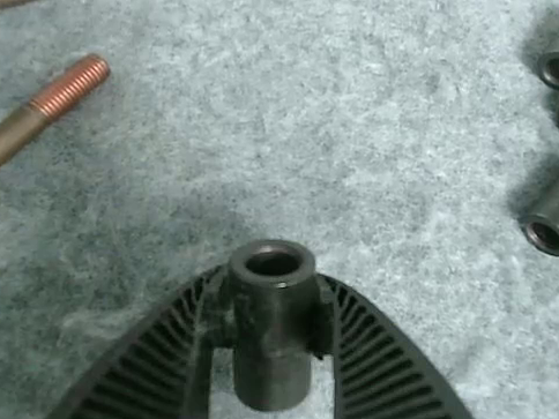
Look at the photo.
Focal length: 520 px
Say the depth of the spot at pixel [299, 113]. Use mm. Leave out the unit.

180

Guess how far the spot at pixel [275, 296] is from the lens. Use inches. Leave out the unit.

4.2

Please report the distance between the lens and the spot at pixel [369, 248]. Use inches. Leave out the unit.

6.4

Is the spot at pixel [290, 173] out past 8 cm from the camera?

Yes.

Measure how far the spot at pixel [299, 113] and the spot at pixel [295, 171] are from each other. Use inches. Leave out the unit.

0.9

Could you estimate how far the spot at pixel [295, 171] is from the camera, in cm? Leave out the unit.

17.1

